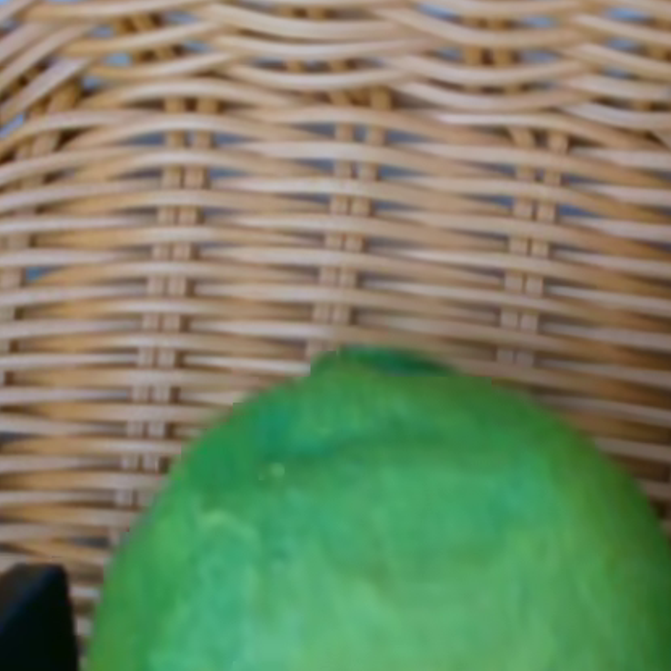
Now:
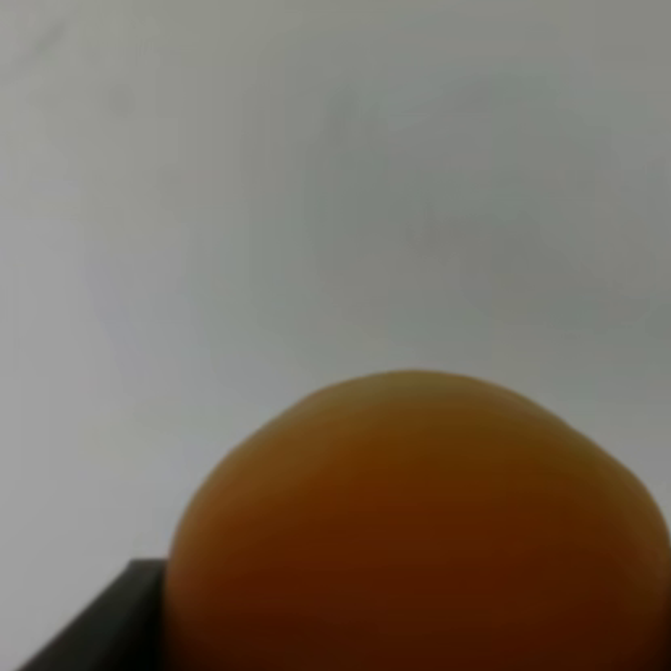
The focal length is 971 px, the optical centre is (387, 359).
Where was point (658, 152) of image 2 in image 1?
out of view
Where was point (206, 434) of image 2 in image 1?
out of view
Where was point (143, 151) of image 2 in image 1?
out of view
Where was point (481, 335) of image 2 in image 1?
out of view
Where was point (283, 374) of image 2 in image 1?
out of view
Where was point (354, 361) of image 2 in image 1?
out of view
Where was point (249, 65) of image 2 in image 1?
out of view
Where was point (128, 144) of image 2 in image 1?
out of view
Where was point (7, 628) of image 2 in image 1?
out of view
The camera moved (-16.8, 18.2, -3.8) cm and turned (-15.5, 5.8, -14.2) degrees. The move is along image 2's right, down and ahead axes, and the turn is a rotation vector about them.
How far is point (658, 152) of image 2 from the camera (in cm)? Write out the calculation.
Match in image 1: out of view, so can't triangulate
Estimated depth ≈ 22.9 cm
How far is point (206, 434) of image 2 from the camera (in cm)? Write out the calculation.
Match in image 1: out of view, so can't triangulate
Estimated depth ≈ 23.3 cm
